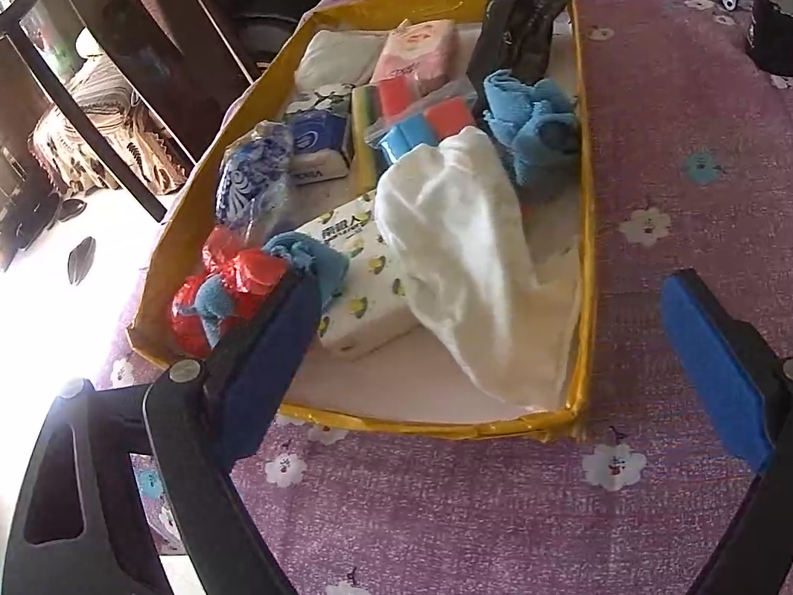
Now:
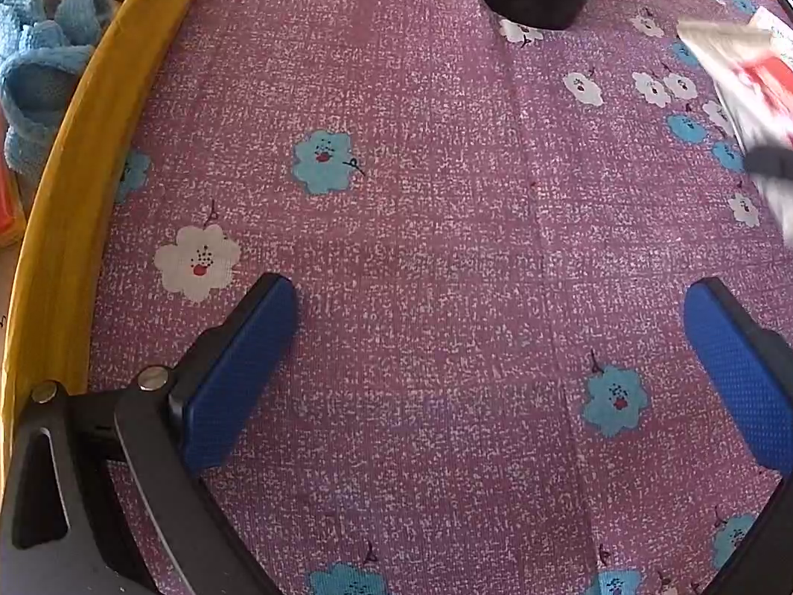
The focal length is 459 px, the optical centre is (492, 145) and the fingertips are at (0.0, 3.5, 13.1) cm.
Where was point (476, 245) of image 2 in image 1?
[790, 200]
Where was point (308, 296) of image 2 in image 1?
[713, 235]
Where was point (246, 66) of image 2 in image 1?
[636, 123]
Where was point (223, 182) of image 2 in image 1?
[650, 185]
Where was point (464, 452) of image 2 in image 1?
out of view
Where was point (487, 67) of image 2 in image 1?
[772, 105]
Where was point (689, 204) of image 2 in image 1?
out of view
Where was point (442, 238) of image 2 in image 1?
[773, 199]
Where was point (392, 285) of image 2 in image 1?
[752, 224]
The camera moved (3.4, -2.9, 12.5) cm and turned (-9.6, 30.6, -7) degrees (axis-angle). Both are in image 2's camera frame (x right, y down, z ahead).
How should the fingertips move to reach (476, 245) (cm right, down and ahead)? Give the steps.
Match in image 1: (790, 200)
Lens distortion: too large to triangulate
Depth by eye ≈ 13.7 cm
Right of the camera = (x − centre x) × depth / focal length = (476 − 492) × 13.7 / 459 = -0.5 cm
Down from the camera = (y − centre y) × depth / focal length = (245 − 145) × 13.7 / 459 = 3.0 cm
From the fingertips = (right, down, depth) − fingertips = (-0.5, 3.0, 13.7) − (0.0, 3.5, 13.1) = (-0.5, -0.5, 0.6) cm
Is that point where the fingertips would close? maybe
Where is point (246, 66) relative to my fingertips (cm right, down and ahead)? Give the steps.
Match in image 1: (636, 123)
Lens distortion: too large to triangulate
Depth by eye ≈ 15.0 cm
Right of the camera ≈ -9.1 cm
Down from the camera ≈ -2.9 cm
From the fingertips = (right, down, depth) − fingertips = (-9.1, -2.9, 15.0) − (0.0, 3.5, 13.1) = (-9.1, -6.4, 1.9) cm
Is that point where the fingertips would close? no
